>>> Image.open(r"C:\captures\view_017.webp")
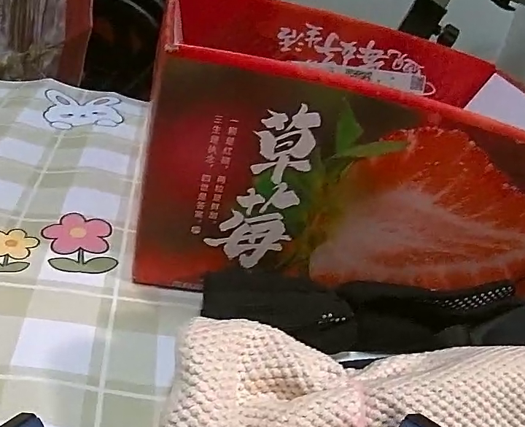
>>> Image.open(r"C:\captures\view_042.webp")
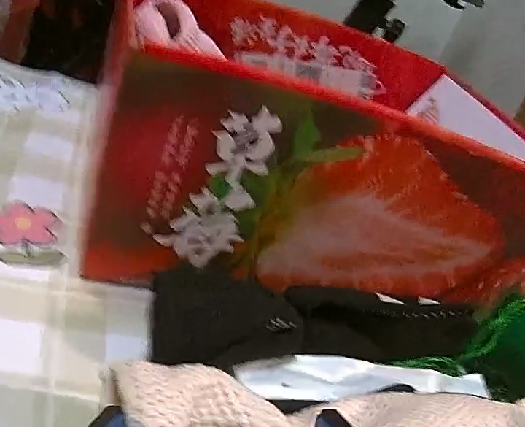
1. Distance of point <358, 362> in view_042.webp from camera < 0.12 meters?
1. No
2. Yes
1
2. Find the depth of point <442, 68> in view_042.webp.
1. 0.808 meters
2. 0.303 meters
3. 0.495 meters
3
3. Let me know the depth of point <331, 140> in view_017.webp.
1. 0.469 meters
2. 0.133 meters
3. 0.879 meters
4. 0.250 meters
4
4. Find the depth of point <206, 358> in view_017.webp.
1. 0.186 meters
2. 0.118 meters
1
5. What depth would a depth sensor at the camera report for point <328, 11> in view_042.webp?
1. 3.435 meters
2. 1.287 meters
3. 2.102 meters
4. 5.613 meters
2
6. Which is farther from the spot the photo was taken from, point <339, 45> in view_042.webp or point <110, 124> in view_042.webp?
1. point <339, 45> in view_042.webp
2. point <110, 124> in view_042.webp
1
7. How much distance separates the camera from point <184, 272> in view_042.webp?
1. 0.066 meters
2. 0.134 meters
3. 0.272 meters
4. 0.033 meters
3
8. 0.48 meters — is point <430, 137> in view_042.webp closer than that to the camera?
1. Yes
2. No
1
